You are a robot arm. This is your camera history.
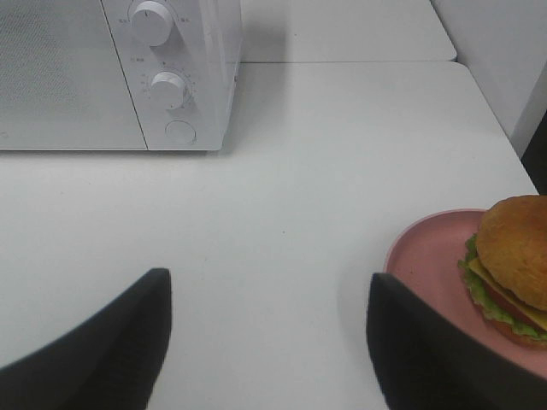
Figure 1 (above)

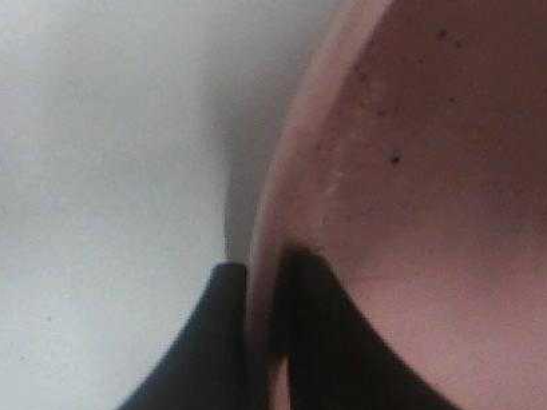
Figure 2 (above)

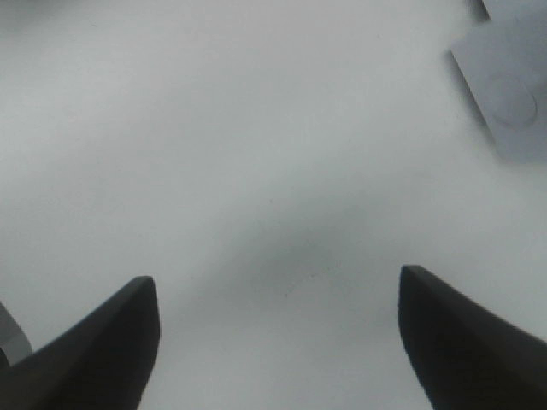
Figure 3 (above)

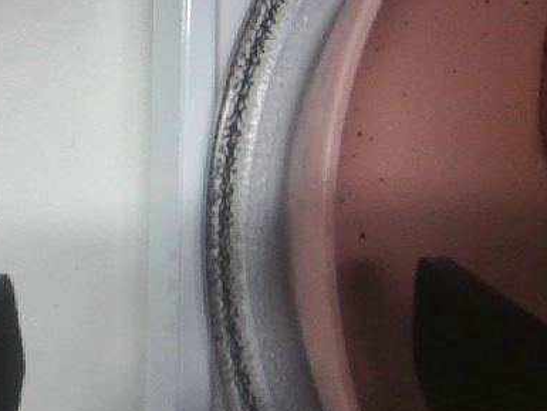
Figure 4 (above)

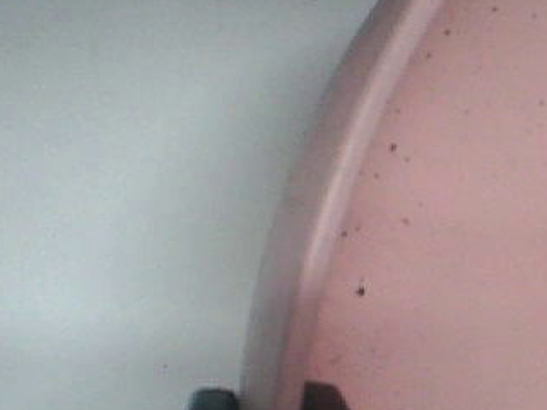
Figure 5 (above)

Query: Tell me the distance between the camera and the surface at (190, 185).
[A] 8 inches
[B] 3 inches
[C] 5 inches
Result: [A]
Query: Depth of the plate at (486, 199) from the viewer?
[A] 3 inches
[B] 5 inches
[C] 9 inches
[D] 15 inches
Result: [B]
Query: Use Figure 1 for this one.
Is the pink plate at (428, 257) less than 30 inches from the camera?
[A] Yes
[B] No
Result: [A]
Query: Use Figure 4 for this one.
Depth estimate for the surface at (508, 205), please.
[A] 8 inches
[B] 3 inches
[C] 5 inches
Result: [A]
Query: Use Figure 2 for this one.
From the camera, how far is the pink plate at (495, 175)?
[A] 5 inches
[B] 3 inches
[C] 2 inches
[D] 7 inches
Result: [A]
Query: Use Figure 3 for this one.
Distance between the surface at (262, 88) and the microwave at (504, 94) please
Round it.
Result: 6 inches.
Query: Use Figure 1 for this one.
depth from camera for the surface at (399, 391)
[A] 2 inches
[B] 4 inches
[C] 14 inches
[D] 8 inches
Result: [B]
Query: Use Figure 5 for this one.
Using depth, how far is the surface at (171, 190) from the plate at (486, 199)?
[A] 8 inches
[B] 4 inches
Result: [B]
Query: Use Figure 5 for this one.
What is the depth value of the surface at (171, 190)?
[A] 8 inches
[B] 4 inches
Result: [A]
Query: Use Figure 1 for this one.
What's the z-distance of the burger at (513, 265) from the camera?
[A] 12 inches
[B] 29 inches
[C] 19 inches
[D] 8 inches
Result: [A]
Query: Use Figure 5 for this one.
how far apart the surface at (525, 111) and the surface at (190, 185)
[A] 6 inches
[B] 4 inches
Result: [B]
